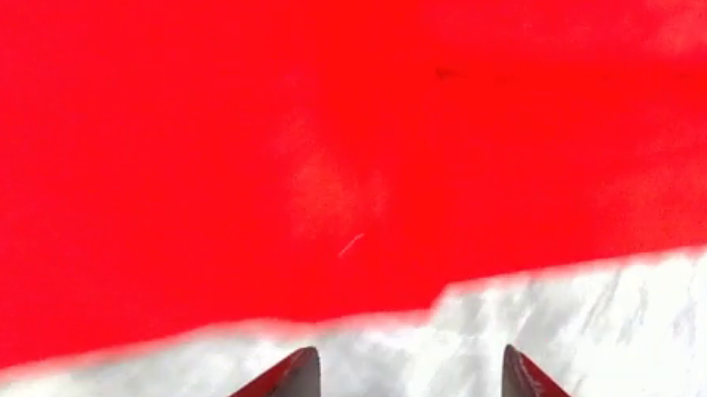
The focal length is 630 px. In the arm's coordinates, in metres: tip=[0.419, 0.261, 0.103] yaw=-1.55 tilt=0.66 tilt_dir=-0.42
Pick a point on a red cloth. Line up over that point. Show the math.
Red cloth: pixel (186, 119)
Spot straight below the gripper: (347, 279)
Offset right in the image ≈ -0.048 m
Offset up in the image ≈ 0.055 m
Image right, in the arm's axes = (cos(yaw), sin(yaw)) = (cos(-1.55), sin(-1.55)) = (0.021, -1.000)
Image up, in the arm's axes = (-sin(yaw), cos(yaw)) = (1.000, 0.021)
Move = offset right × image right + offset up × image up = -0.048 × (0.021, -1.000) + 0.055 × (1.000, 0.021) = (0.054, 0.049) m
New position = tip + move = (0.419, 0.261) + (0.054, 0.049) = (0.473, 0.310) m
Distance to move = √(0.054² + 0.049²) = 0.073 m
Lined up already (within 0.02 m)? 0.073 ≥ 0.02, so no
